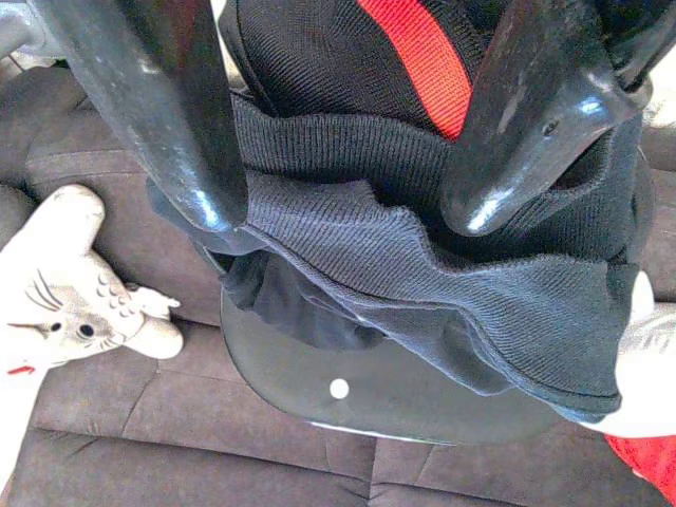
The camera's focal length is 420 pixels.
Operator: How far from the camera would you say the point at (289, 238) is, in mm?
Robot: 125
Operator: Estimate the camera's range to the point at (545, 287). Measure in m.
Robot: 0.123
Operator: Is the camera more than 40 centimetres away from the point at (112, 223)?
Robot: yes
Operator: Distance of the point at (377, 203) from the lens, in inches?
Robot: 4.2
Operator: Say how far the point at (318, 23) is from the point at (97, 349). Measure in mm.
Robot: 964
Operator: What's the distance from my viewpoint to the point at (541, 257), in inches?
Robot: 4.6
